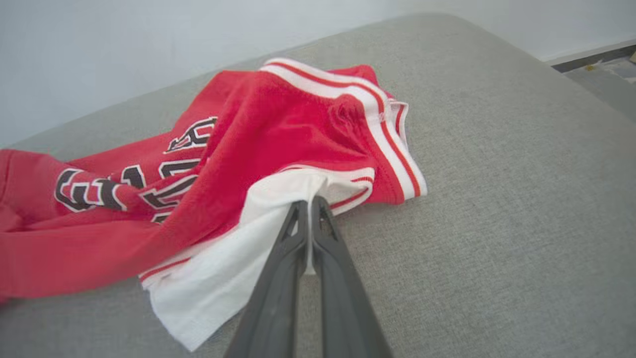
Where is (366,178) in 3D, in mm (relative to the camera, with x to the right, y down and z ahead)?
(28, -11, 141)

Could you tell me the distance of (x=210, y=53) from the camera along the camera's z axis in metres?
0.482

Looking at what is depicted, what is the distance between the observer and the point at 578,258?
141mm

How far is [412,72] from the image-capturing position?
0.851 feet

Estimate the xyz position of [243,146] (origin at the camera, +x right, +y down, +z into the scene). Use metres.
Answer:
(-0.042, -0.029, 0.138)

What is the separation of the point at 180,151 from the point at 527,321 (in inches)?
9.70

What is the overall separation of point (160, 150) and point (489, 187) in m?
0.261

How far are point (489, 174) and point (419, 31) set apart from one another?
10.07 inches

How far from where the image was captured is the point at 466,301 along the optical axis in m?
0.140

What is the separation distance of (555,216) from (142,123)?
0.396 metres

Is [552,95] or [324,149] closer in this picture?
[324,149]

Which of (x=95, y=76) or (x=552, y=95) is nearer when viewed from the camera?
(x=552, y=95)

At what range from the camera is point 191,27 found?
443 millimetres

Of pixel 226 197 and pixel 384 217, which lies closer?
pixel 226 197

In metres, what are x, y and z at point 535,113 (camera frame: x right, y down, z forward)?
(0.189, -0.073, 0.204)

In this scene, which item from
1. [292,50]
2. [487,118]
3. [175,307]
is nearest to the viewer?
[175,307]

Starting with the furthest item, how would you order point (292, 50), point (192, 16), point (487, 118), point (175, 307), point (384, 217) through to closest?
point (192, 16) > point (292, 50) > point (487, 118) > point (384, 217) > point (175, 307)

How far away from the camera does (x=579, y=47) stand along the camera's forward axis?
2.021 feet

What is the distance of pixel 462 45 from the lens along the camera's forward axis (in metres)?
0.284

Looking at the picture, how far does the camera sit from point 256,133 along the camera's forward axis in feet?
0.459

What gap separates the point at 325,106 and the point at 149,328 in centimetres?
18.1

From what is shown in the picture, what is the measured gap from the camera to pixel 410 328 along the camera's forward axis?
13.8 cm

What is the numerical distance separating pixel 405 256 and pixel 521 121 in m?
0.162
